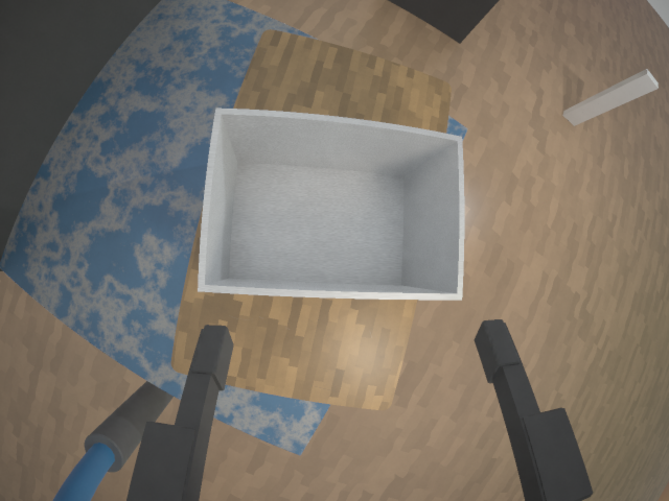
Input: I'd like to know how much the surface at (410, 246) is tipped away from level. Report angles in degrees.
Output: 90°
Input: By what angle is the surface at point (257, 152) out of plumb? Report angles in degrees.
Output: 0°
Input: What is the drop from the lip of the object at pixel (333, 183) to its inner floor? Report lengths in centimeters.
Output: 19.6 centimeters
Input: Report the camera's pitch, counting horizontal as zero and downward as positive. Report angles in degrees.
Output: 80°
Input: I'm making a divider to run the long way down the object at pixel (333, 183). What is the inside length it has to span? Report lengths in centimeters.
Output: 29.5 centimeters
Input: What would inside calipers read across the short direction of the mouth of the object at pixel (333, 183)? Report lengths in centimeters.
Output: 19.6 centimeters
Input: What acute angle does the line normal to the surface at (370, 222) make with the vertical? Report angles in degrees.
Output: 0°
